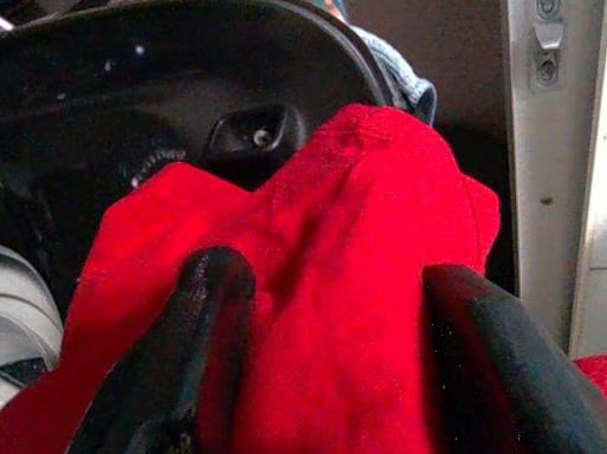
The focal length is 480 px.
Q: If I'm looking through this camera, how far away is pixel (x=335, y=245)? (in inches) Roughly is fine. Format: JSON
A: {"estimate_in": 4}
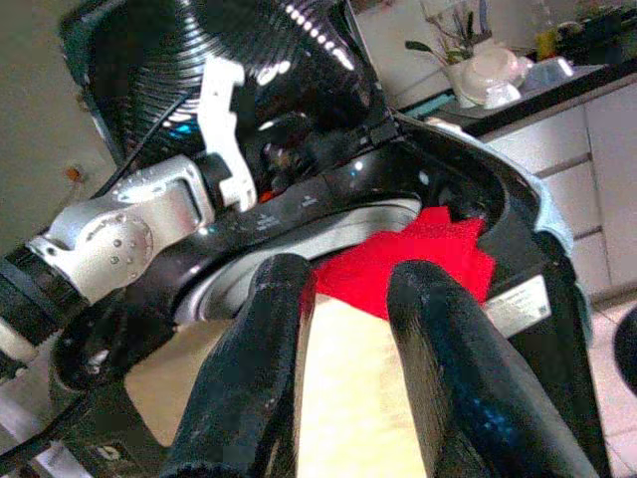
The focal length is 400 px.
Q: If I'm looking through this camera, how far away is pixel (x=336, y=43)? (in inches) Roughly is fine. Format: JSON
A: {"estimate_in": 25}
